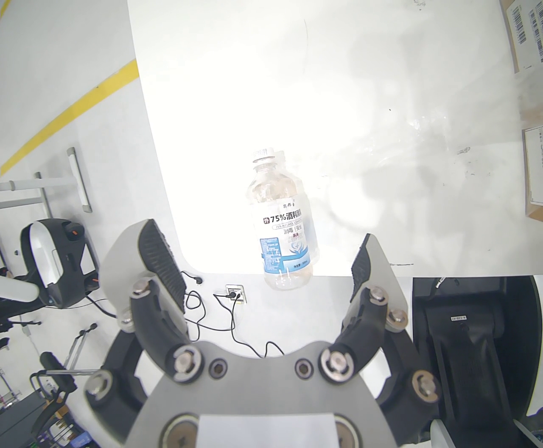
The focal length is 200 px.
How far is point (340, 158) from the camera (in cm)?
25.2
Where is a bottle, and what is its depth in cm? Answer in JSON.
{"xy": [272, 195], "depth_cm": 24.2}
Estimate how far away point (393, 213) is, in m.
0.246
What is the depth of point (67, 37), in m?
1.169
